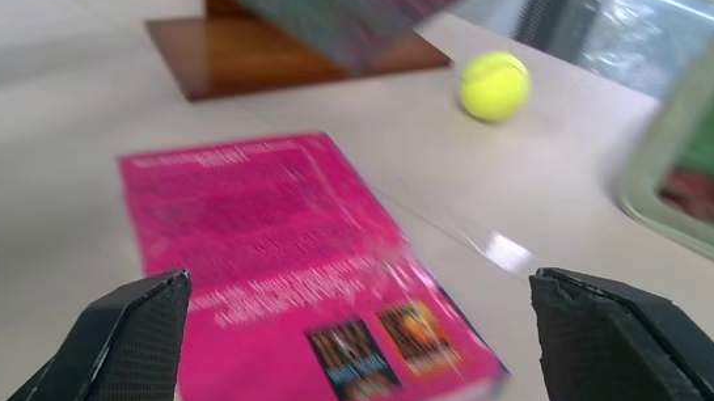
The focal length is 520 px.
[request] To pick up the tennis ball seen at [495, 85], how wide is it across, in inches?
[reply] 2.4 inches
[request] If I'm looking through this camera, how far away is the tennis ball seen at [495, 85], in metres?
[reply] 0.444 metres
